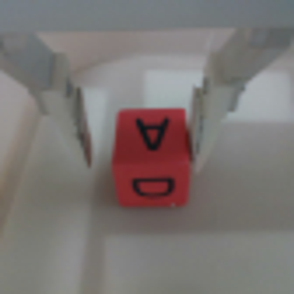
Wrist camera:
Not the length, the width: how wide is the pink block? Use centimeters. Roughly is fine.
Answer:
3 centimeters
Measure the pink block for me, longest side.
A. 5 centimeters
B. 10 centimeters
C. 7 centimeters
D. 3 centimeters
Answer:
A
What's the camera depth reading for the pink block?
A. 17 centimeters
B. 28 centimeters
Answer:
A
